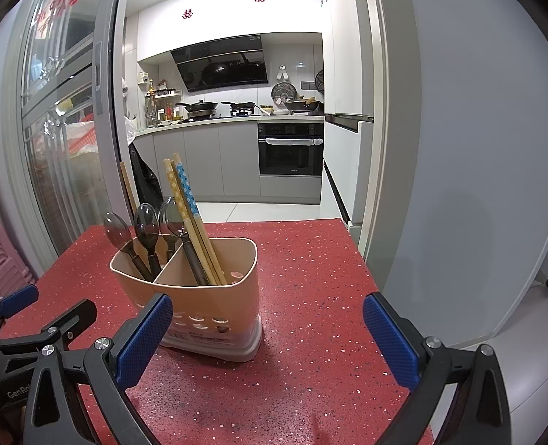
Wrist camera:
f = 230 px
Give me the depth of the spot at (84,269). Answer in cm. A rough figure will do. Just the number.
37
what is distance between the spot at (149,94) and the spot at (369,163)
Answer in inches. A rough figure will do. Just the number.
94
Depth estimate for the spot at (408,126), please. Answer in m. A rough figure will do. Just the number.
0.32
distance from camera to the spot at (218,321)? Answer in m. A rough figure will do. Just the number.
0.20
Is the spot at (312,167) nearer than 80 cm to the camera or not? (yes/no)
No.
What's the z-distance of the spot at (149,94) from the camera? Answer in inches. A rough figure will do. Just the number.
73
